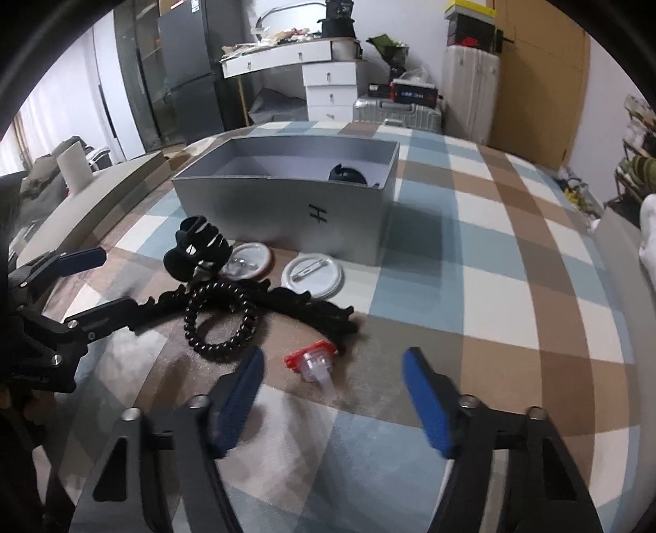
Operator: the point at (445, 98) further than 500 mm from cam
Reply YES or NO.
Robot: YES
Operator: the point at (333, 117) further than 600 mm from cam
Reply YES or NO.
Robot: YES
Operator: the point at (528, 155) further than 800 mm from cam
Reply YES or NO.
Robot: YES
